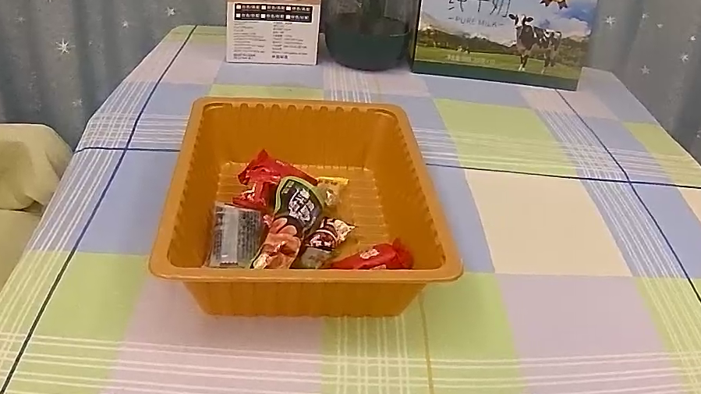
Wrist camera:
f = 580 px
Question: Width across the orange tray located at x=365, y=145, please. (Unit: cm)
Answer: 21.7 cm

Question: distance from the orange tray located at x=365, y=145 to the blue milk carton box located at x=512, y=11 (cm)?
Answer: 38.3 cm

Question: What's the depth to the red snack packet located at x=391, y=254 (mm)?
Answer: 458 mm

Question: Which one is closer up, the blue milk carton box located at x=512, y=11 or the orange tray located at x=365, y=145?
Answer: the orange tray

